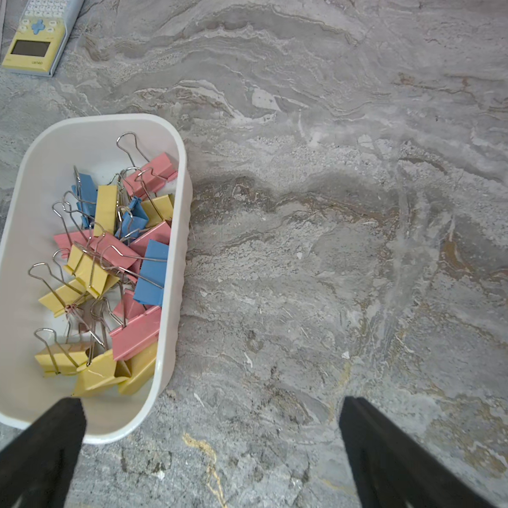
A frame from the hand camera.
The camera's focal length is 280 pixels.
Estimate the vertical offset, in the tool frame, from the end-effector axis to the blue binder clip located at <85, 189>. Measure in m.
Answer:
up: 0.006
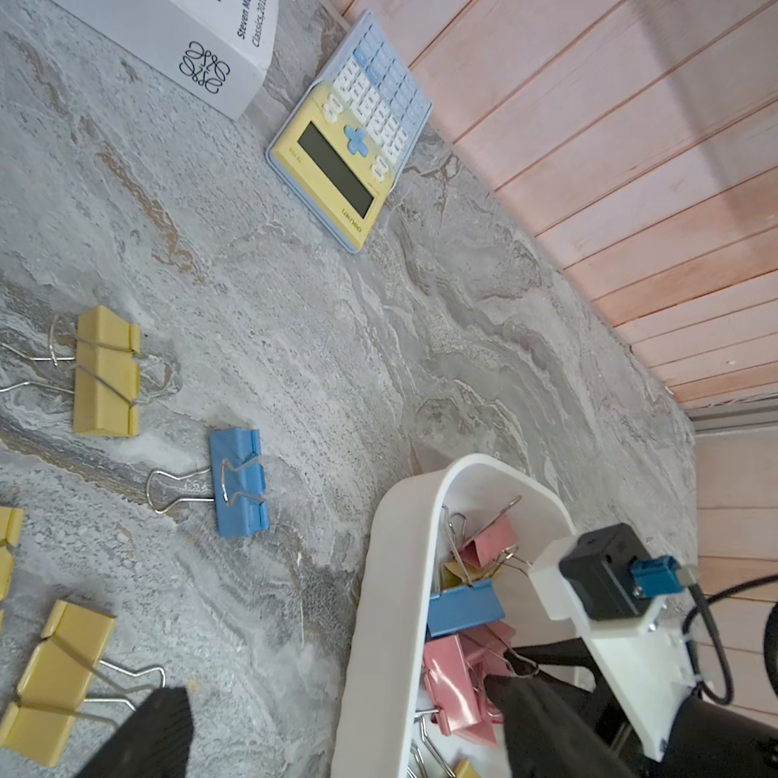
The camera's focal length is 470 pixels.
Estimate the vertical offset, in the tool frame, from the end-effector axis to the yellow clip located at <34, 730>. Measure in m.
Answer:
down: 0.084
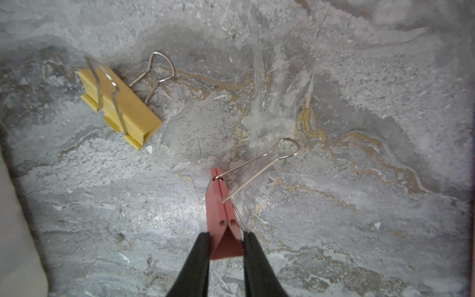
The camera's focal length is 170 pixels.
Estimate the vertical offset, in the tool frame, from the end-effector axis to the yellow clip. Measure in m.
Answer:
up: 0.056
